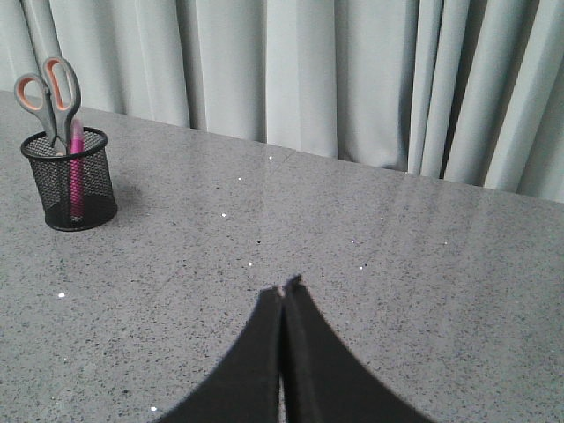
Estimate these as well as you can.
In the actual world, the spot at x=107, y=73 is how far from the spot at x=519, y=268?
75 cm
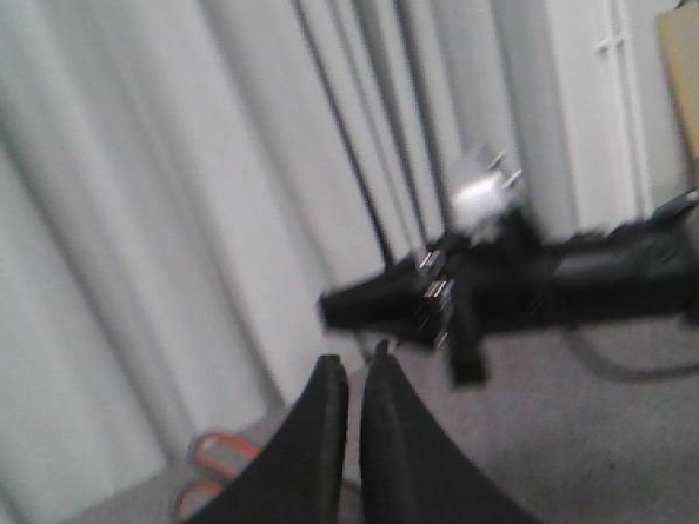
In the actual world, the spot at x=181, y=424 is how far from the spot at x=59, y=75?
41 cm
